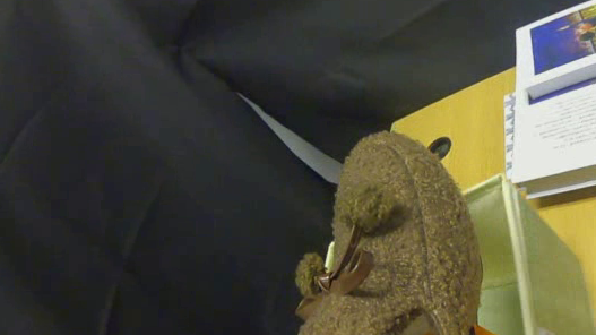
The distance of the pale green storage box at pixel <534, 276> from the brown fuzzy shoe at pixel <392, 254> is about 102 mm.
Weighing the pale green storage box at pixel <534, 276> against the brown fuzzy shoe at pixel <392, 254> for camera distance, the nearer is the brown fuzzy shoe.
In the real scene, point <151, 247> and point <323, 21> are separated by 620 mm, point to point.
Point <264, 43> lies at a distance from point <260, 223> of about 464 mm.
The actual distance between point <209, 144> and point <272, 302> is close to 432 mm.
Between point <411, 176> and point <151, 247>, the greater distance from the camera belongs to point <151, 247>.
